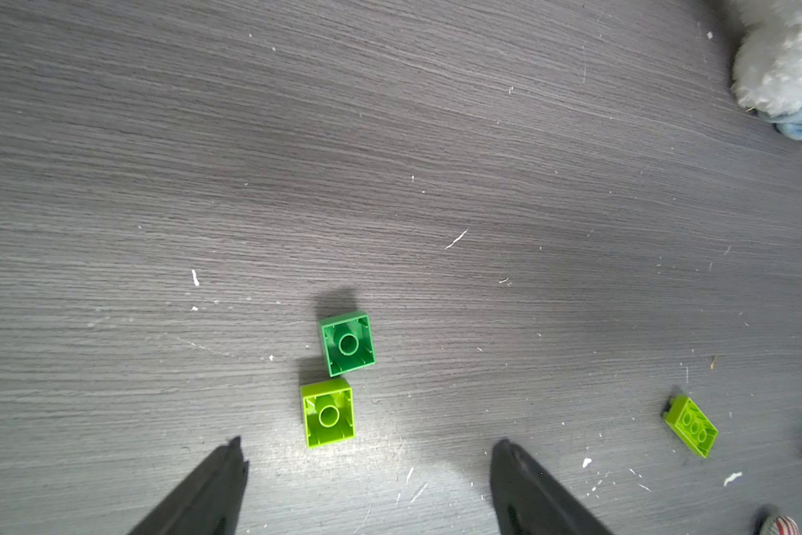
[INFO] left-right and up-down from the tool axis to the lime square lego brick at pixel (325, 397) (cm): left: 2.3, then down: 7.3
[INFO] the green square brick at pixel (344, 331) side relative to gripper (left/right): left
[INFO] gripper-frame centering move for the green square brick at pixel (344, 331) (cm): left: 1.0, then down: 3.6
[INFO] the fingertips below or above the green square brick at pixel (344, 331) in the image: below
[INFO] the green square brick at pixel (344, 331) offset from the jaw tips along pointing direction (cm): 11.4
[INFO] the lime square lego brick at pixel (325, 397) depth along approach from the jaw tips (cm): 9.6
